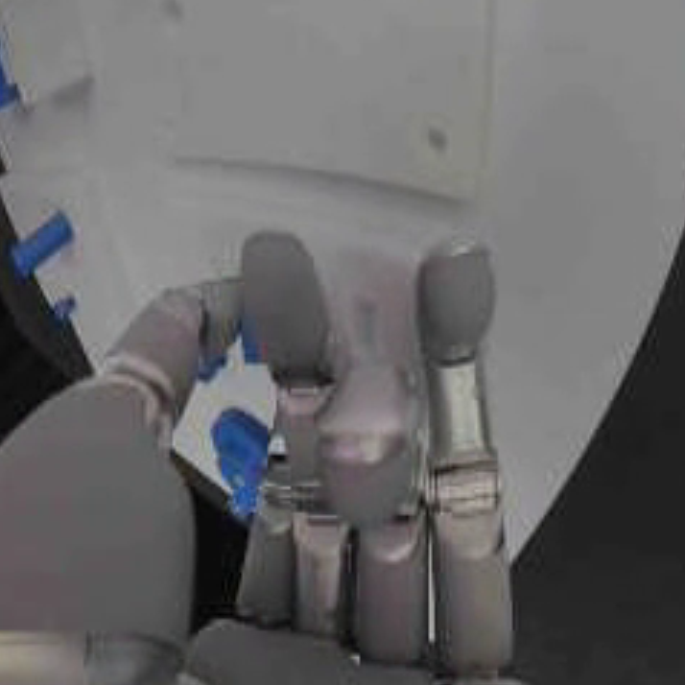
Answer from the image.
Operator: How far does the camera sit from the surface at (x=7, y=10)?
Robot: approx. 115 millimeters
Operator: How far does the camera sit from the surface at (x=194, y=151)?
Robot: approx. 124 millimeters
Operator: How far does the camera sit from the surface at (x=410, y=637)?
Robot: approx. 80 millimeters
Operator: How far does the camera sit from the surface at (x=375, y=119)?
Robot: approx. 94 millimeters
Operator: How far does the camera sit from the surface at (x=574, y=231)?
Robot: approx. 92 millimeters
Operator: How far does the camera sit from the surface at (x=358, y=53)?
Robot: approx. 87 millimeters
